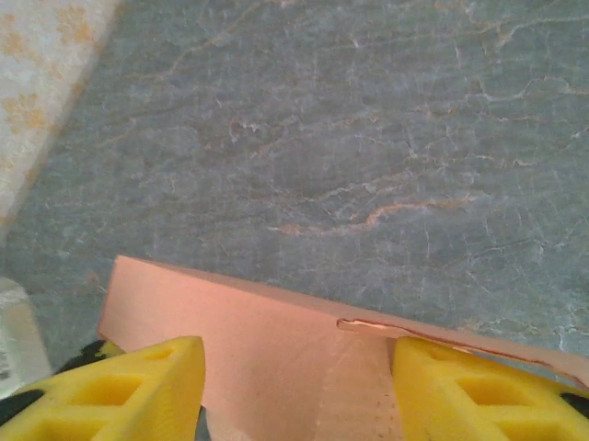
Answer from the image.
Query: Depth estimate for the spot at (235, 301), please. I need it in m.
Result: 0.12 meters
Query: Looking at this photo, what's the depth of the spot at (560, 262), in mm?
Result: 259 millimeters
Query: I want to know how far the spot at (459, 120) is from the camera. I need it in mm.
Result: 314 millimeters
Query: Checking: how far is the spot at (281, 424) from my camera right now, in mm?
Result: 94 millimeters
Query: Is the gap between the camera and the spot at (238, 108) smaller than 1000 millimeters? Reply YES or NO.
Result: YES
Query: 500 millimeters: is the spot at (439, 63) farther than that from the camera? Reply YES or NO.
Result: NO
